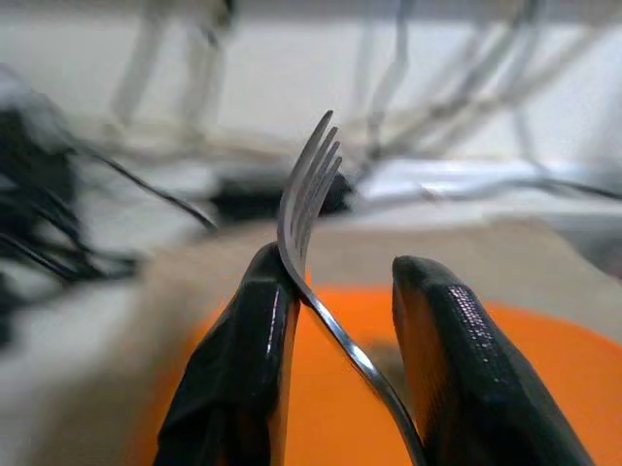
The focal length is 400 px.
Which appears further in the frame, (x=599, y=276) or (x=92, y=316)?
(x=599, y=276)

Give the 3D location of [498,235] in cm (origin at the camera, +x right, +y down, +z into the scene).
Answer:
(16.3, -0.3, 34.7)

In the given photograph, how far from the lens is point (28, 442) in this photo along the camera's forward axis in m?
0.168

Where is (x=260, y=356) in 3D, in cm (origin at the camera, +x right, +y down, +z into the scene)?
(-0.8, 1.8, 6.0)

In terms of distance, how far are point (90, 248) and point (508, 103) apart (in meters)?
0.435

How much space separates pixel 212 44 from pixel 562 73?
0.365m

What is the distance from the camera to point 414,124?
16.81 inches

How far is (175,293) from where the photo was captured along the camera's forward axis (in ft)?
0.819

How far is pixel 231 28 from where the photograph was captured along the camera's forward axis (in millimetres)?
373

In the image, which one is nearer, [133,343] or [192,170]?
[133,343]

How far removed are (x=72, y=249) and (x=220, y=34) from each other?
0.240 meters

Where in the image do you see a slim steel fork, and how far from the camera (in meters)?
(312, 199), 0.108 meters

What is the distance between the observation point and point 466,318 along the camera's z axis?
6.6 cm

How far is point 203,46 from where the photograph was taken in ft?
1.243

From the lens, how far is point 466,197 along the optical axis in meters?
0.439

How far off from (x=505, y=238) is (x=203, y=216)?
270 millimetres

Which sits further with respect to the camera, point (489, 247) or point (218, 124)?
point (218, 124)

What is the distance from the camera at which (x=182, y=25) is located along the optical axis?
369 mm
